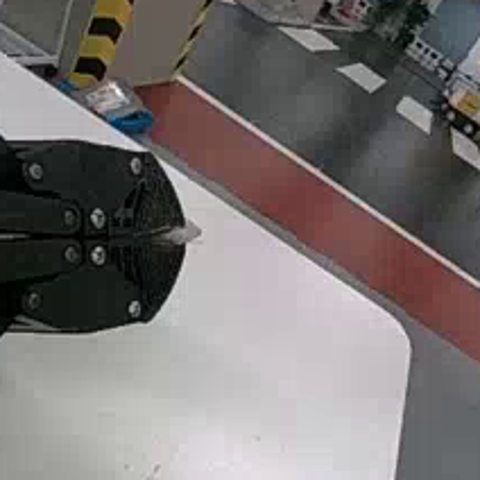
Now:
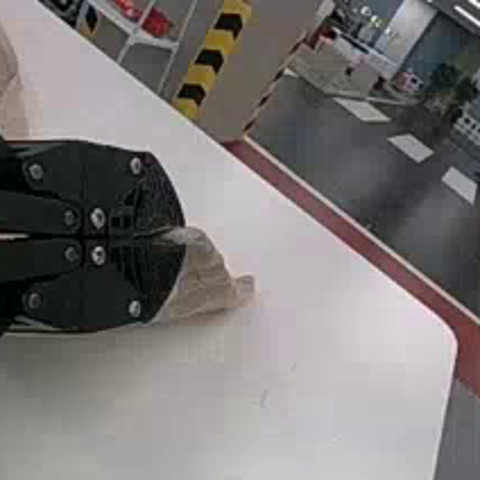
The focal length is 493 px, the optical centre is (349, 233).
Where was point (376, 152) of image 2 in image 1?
[327, 85]
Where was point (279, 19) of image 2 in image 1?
out of view
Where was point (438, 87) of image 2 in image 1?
[387, 10]
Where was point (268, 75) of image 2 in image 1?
[197, 3]
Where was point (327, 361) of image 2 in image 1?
[214, 433]
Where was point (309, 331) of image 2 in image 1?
[188, 387]
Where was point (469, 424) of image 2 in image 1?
[432, 365]
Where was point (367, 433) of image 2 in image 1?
out of view
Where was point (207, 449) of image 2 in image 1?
out of view
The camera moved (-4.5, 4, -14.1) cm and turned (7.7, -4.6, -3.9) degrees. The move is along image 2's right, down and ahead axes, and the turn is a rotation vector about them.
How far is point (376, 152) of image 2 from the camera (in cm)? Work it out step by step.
In image 1: (327, 85)
Lens distortion: small
Corrected for the turn = (327, 85) rotated by (-7.7, 4.6, 3.9) degrees = (374, 155)
Shift in y = 155 − 152 = 3 px, too small to triangulate
Depth ≈ 556.5 cm
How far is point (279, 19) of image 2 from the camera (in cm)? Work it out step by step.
In image 1: out of view, so can't triangulate
Depth ≈ 254.7 cm
